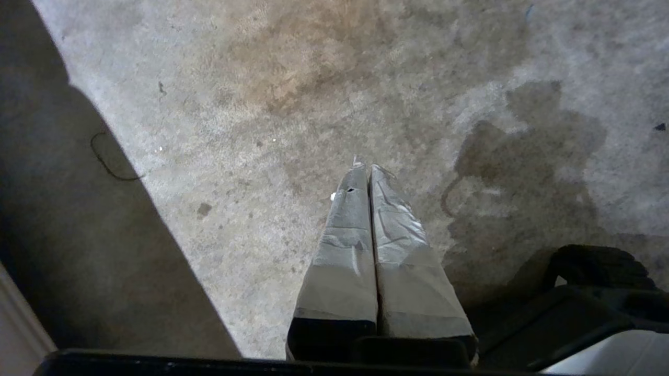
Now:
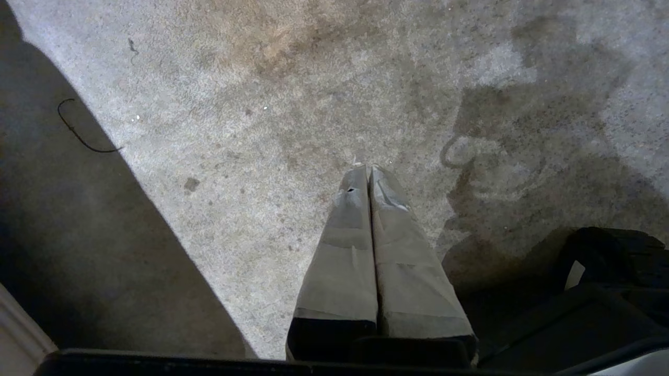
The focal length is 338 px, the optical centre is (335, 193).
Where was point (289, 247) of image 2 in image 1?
[293, 269]
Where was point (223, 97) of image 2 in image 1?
[237, 131]
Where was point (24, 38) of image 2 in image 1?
[70, 82]
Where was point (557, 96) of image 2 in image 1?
[528, 129]
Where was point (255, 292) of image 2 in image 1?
[259, 315]
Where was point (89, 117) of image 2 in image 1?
[117, 148]
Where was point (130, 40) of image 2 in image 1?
[160, 83]
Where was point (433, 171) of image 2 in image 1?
[423, 196]
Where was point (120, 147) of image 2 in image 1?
[142, 175]
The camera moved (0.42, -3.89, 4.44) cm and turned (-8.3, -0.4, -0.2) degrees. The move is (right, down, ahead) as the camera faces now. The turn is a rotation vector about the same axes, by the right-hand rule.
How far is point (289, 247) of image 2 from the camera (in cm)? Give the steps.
Match in image 1: (293, 269)
Lens distortion: small
Corrected for the turn = (293, 269) rotated by (8.3, 0.4, 0.2) degrees = (296, 219)
Parallax in y = 219 - 247 = -28 px
Pixels from centre = 219 - 193 = 26 px
Depth = (focal length · move down - pixels from centre · move ahead) / parallax = (338 · (-3.89) - 26 · 4.44) / (-28) = (-1314.82 - 115.44) / (-28) = -1430.26 / (-28) = 51.1 cm
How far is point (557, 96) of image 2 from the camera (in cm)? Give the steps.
Match in image 1: (528, 129)
Lens distortion: small
Corrected for the turn = (528, 129) rotated by (8.3, 0.4, 0.2) degrees = (539, 77)
Parallax in y = 77 - 96 = -19 px
Pixels from centre = 77 - 193 = -116 px
Depth = (focal length · move down - pixels from centre · move ahead) / parallax = (338 · (-3.89) - (-116) · 4.44) / (-19) = (-1314.82 - (-515.04)) / (-19) = -799.78 / (-19) = 42.1 cm
